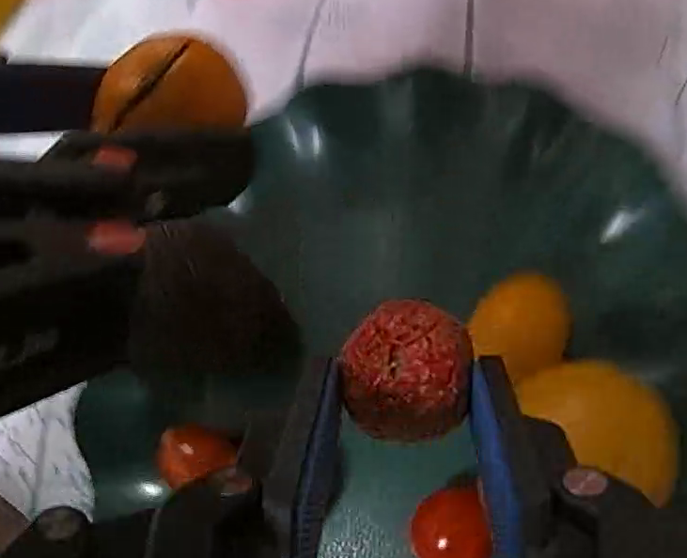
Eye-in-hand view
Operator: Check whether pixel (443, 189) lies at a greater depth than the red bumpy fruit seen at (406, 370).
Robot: Yes
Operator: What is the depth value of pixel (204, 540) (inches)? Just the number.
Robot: 2.6
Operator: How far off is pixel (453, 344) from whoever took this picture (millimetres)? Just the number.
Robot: 113
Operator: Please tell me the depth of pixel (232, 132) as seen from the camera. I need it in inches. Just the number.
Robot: 5.0
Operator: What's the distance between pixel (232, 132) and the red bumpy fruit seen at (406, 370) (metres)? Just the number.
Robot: 0.066
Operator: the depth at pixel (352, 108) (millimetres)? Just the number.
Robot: 225
